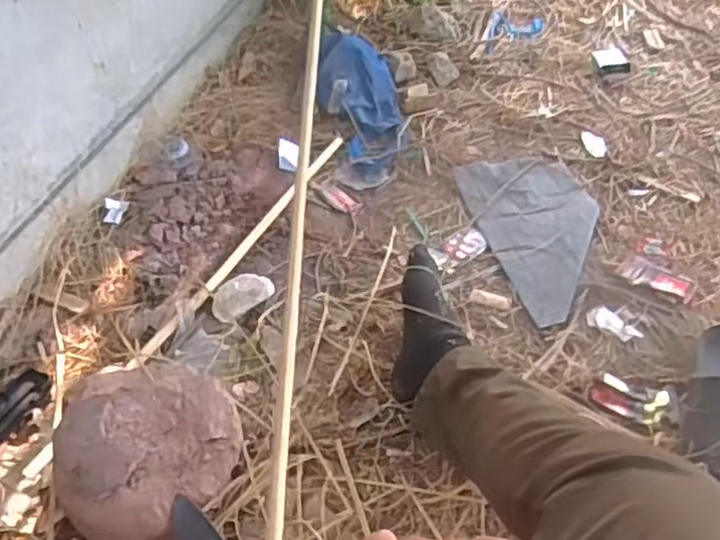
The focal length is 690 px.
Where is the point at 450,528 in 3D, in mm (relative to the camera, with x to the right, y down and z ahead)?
(105, 301, 812)

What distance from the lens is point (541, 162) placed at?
4.109ft

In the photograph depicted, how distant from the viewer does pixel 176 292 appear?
3.446 ft

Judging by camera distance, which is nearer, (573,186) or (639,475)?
(639,475)

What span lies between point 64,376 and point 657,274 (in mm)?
853

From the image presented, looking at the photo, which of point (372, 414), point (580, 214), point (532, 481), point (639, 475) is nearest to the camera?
point (639, 475)

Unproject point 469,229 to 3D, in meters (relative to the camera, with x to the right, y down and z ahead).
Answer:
(0.181, -0.067, 1.155)

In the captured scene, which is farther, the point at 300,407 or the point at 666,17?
the point at 666,17

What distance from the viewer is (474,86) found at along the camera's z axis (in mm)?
1428

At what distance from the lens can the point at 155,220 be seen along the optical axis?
45.37 inches

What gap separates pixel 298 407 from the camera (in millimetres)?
941

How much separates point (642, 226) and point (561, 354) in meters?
0.307

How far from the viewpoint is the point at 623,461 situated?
554mm

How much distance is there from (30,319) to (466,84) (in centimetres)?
93.9

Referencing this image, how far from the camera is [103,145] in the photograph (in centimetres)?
115.0

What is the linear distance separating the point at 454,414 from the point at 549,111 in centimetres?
75.6

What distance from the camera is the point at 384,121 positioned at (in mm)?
1344

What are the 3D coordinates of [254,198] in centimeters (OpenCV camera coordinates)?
(-18.8, -12.8, 123.3)

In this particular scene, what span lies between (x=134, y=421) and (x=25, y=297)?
354mm

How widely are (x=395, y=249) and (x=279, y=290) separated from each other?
201 mm

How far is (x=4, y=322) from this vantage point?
98.5 cm

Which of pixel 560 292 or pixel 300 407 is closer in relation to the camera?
pixel 300 407

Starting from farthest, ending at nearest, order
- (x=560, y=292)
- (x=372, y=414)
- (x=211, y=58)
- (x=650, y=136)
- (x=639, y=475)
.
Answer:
(x=211, y=58) > (x=650, y=136) > (x=560, y=292) > (x=372, y=414) > (x=639, y=475)
